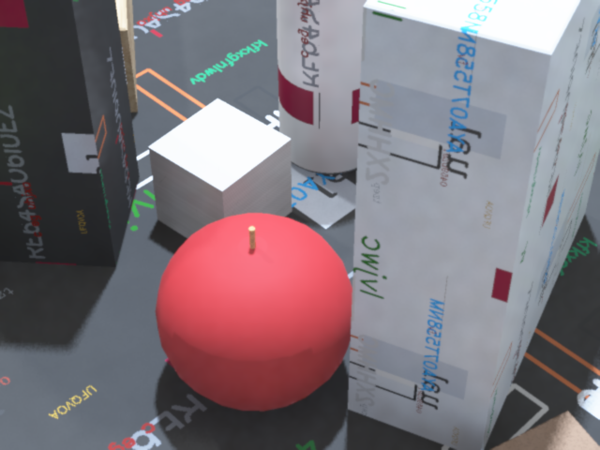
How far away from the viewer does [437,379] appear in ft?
1.54

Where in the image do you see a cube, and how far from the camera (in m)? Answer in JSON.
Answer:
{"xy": [219, 170], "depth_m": 0.551}

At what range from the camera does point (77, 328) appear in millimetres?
545

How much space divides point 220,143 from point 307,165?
0.07 metres

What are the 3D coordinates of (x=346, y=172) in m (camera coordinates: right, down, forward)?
(0.024, -0.028, 0.616)

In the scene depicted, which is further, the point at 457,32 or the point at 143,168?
the point at 143,168

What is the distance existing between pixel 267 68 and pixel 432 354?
27.5cm

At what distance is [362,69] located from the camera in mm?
383

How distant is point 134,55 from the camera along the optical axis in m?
0.69

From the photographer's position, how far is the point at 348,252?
580 millimetres

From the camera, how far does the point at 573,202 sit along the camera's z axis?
53.1 cm

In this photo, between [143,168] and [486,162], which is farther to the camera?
[143,168]

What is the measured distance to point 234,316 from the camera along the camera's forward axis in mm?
460

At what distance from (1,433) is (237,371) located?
11.4 cm

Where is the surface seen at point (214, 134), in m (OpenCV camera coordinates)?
(-0.041, -0.044, 0.570)

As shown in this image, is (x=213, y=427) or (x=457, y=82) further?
(x=213, y=427)

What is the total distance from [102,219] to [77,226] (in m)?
0.01

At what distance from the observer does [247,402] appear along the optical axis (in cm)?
47.9
